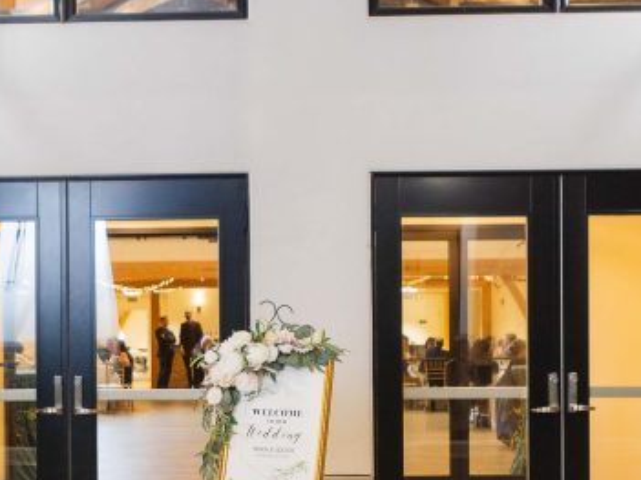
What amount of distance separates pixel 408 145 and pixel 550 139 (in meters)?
0.83

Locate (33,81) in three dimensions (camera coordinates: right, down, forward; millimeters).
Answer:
(-1688, -926, 5141)

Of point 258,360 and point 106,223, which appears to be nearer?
point 258,360

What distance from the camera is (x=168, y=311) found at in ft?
16.4

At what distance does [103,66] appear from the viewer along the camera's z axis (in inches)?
203

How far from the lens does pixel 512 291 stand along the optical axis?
198 inches

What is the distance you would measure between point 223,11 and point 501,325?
2463mm

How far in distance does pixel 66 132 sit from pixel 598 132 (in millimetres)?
3102

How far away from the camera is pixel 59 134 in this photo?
5.10m

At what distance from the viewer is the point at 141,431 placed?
4.95 m

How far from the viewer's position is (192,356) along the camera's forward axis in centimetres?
495

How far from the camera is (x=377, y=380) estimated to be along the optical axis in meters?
4.94

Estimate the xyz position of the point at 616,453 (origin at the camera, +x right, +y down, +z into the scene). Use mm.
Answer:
(1736, 1256, 4980)

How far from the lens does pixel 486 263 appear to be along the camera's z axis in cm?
504

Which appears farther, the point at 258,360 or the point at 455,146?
the point at 455,146

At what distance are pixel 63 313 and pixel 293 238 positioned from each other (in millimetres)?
1422

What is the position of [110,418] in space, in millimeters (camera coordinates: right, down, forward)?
(-1235, 1052, 4959)

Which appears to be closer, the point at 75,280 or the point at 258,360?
the point at 258,360

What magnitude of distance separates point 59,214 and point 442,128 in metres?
2.30

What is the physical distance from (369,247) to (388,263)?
0.14 metres

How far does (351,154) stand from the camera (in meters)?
5.07
